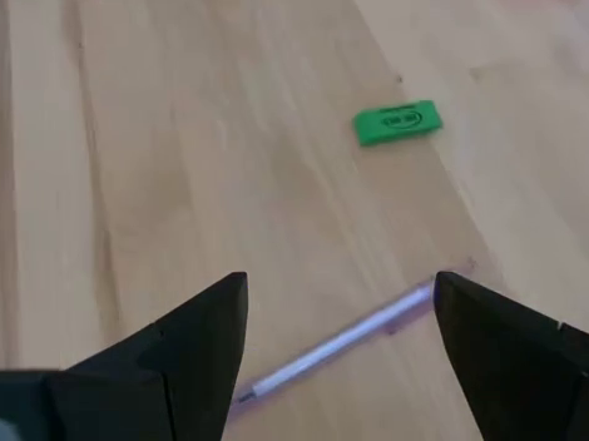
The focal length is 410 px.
Along where the gripper points, the separation between its tips and the green eraser located at column 399, row 120 is 14.4 cm.
The purple pen located at column 337, row 347 lies roughly 8.6 cm from the fingertips.
The horizontal and vertical correction to target the green eraser located at column 399, row 120 is 4.6 cm right and 2.6 cm up.
